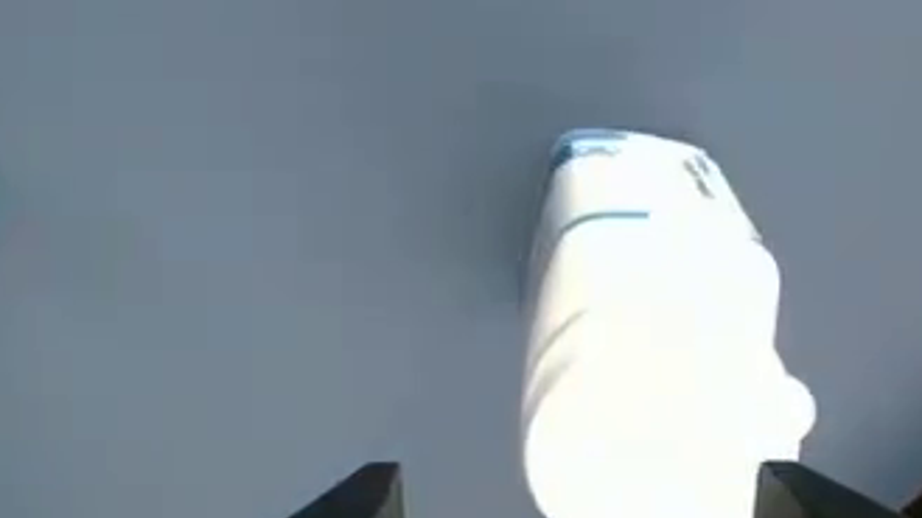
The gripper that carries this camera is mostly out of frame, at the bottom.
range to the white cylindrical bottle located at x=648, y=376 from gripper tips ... 1 inch.
